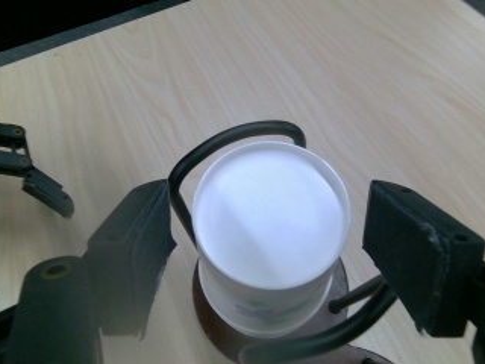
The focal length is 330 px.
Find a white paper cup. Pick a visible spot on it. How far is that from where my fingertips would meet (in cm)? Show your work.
Where the fingertips would meet: at (264, 200), depth ≈ 11.2 cm
White paper cup: at (272, 216), depth ≈ 11.8 cm
Forward = object depth − fingertip depth = 11.8 − 11.2 = 0.6 cm
Right of the fingertips ≈ 0.3 cm
Down from the fingertips ≈ 0.6 cm
Total distance = √(forward² + right² + down²) = √(0.6² + 0.3² + 0.6²) = 0.9 cm
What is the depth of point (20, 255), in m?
0.259
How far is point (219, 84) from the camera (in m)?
0.330
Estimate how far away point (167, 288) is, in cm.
24.0
